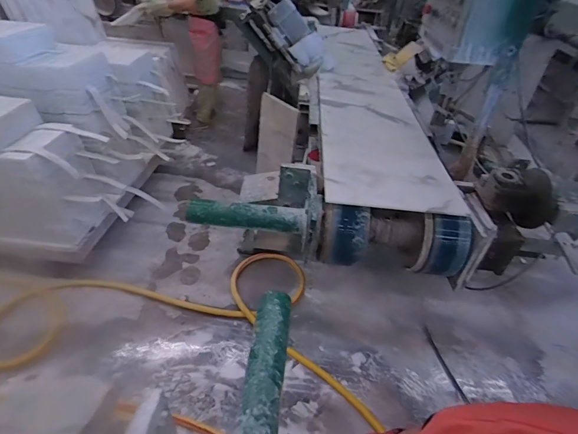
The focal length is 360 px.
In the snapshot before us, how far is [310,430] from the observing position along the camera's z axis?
4.209 feet

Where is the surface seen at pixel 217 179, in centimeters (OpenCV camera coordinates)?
(-51.7, -27.0, 256.3)

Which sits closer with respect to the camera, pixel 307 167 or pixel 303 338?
pixel 307 167

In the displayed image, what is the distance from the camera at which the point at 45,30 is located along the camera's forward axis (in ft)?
5.422

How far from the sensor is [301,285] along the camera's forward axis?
1.777 m

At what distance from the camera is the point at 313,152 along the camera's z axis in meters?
1.604

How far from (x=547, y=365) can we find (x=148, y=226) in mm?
2009

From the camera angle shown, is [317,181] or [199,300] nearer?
[317,181]

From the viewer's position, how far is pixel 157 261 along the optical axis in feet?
5.926

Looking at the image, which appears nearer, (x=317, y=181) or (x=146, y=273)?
(x=317, y=181)

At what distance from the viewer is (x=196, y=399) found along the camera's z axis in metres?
1.350

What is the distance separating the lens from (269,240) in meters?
1.895

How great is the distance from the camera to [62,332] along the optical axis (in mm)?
1470

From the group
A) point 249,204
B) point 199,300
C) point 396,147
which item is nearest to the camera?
point 249,204

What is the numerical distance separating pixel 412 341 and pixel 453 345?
0.176 metres

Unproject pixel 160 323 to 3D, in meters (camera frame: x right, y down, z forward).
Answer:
(-0.562, 0.465, 1.551)

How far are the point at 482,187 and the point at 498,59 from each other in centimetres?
40.4

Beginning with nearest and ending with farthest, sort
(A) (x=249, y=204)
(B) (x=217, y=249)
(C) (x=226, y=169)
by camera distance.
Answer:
(A) (x=249, y=204) < (B) (x=217, y=249) < (C) (x=226, y=169)

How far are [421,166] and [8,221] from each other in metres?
1.685

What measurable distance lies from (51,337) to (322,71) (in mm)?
1887

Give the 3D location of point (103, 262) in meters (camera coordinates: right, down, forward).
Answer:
(-0.883, 0.215, 1.691)

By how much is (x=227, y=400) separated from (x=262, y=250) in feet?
2.521

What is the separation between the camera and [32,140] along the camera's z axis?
52.27 inches
